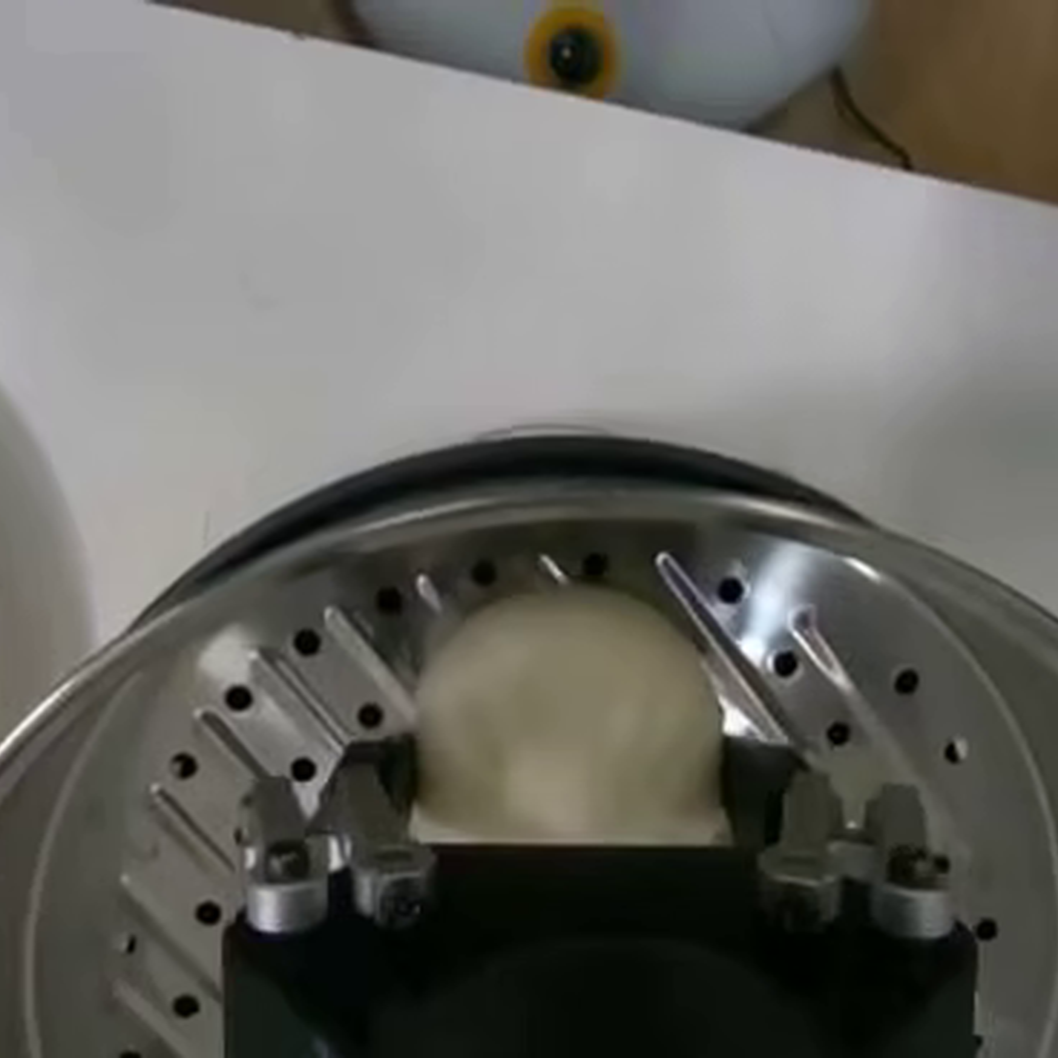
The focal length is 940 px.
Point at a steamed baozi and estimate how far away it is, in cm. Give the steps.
Pixel: (564, 714)
Edge pixels: (415, 714), (720, 714)
Size in pixels = 720 − 415 = 305 px
Physical size ≈ 7.5 cm
Depth = focal length × physical size / size in pixels = 940 × 7.5 / 305 = 23.1 cm
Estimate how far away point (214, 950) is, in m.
0.25
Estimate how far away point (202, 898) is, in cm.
24.9
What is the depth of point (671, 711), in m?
0.23
